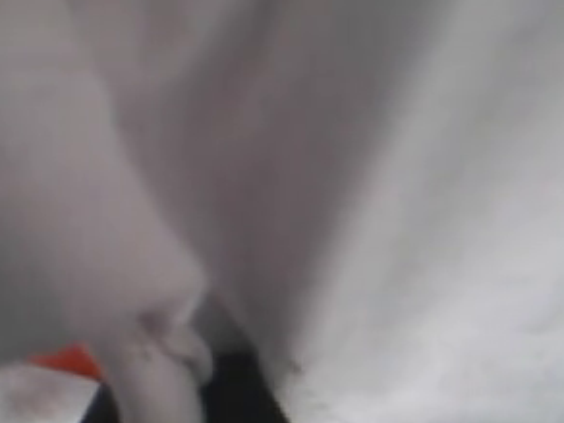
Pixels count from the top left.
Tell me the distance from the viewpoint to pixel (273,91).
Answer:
That's 0.099 m.
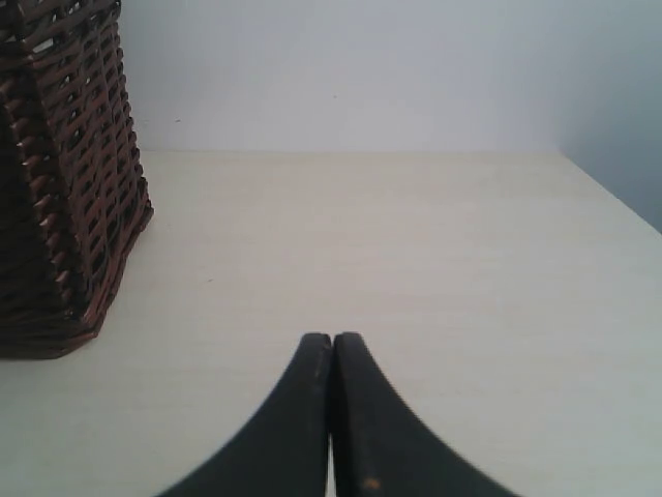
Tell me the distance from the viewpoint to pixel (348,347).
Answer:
That's 0.107 m.
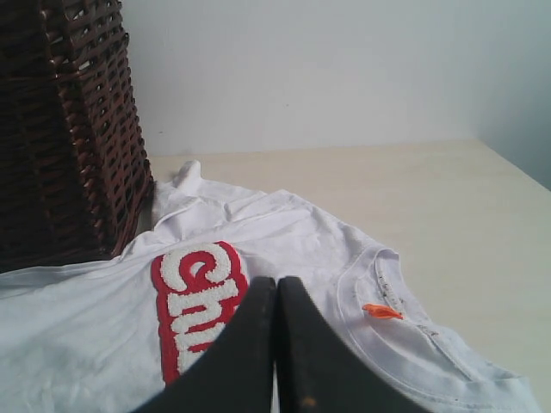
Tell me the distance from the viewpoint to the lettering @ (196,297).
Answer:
That's 0.400 m.
